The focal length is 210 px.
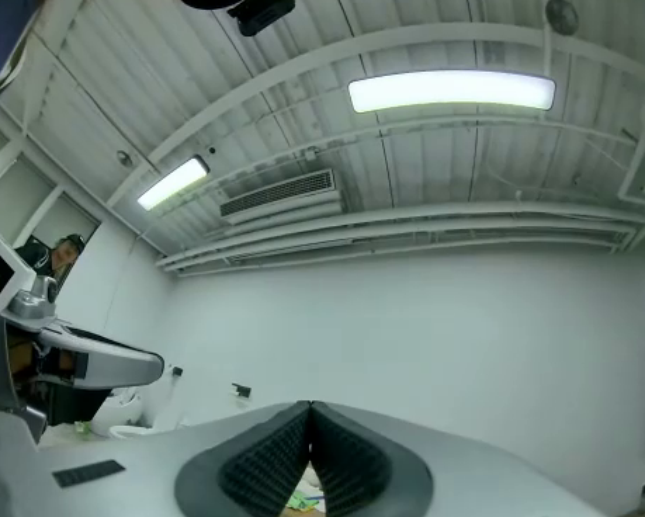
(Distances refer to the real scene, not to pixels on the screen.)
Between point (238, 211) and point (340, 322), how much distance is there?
1.444 metres

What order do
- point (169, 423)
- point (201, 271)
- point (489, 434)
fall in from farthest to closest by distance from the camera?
point (201, 271)
point (169, 423)
point (489, 434)

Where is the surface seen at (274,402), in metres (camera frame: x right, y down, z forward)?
(-0.399, 1.181, 1.474)

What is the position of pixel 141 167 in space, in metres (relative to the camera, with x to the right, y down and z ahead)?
(-1.779, -0.992, 1.715)

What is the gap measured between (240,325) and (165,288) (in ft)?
6.413

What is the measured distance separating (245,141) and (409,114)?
1295mm

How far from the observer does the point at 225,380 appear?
1750 millimetres

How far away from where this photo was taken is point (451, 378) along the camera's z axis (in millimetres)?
1193

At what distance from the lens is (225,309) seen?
2335 mm

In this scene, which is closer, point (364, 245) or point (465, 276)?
point (465, 276)

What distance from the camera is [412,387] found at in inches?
49.27

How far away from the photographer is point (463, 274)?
1.653 m

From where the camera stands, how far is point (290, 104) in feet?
4.698

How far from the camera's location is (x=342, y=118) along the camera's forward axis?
1487 mm

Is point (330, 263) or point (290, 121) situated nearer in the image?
point (290, 121)

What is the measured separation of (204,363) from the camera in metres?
1.955

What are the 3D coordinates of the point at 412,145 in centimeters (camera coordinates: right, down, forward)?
(68.7, -89.4, 154.5)

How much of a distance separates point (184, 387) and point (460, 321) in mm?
2827

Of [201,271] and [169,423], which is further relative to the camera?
[201,271]

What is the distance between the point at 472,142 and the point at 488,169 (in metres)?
0.288

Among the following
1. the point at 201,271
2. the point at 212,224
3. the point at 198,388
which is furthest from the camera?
the point at 201,271

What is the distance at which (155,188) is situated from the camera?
1775 millimetres

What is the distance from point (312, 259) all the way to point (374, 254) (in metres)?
0.628
